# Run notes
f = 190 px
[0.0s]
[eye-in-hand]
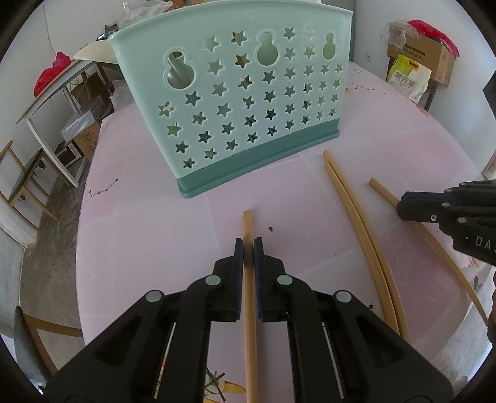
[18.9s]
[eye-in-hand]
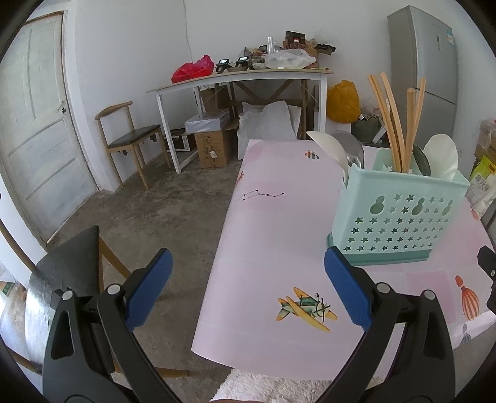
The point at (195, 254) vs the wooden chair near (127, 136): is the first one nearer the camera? Yep
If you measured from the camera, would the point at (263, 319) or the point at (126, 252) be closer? The point at (263, 319)
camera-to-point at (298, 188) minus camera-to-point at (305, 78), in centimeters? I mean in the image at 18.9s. -44 cm
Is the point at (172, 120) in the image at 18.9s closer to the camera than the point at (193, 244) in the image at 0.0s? Nope
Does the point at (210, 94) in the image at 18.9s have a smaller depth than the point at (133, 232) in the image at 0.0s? Nope
